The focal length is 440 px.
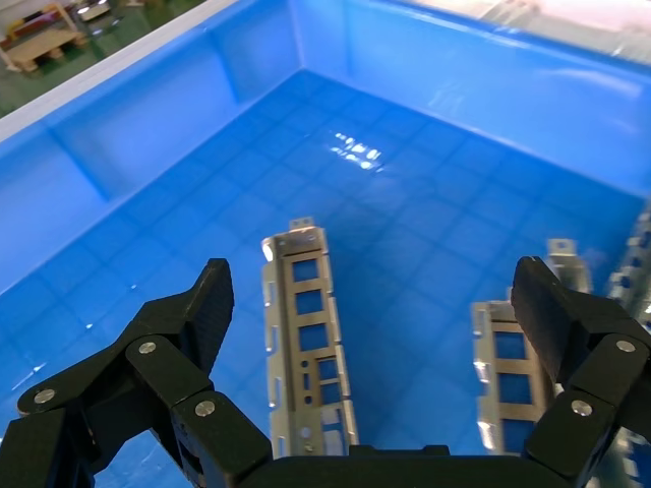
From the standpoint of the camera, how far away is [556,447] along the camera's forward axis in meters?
0.073

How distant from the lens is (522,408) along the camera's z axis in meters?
0.202

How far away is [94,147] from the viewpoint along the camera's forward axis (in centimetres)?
31.4

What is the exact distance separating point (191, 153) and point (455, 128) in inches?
8.43

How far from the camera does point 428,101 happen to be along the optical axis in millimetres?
338

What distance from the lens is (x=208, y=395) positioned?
89mm

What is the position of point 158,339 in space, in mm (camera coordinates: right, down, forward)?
(-41, 23, 110)

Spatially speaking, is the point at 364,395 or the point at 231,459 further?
the point at 364,395

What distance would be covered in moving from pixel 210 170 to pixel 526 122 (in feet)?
0.777

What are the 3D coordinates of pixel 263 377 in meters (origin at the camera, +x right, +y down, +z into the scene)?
(-0.034, 0.074, 0.244)

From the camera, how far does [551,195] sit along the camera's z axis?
0.932 feet

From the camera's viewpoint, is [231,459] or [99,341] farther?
[99,341]

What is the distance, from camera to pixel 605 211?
27.0cm

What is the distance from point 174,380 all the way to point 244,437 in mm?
24

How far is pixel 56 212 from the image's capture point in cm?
31.8

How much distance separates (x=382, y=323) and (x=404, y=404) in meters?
0.046

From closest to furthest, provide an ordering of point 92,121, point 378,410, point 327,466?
point 327,466, point 378,410, point 92,121

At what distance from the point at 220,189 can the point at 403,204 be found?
139mm

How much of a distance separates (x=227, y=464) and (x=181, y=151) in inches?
13.06

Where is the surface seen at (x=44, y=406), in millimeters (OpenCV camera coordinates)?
(-57, 33, 92)

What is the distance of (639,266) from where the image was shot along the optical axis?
0.216m

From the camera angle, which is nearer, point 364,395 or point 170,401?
point 170,401

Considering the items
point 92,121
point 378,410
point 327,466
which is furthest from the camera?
point 92,121
